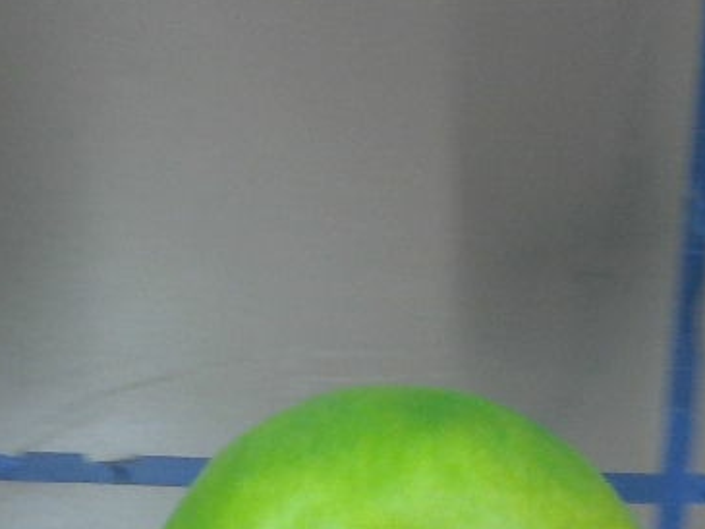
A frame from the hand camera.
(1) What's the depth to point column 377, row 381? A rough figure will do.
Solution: About 29 centimetres.
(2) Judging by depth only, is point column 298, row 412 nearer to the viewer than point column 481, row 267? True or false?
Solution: True.
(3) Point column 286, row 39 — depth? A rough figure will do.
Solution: About 28 centimetres.
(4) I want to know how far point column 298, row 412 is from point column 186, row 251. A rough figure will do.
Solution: About 15 centimetres.
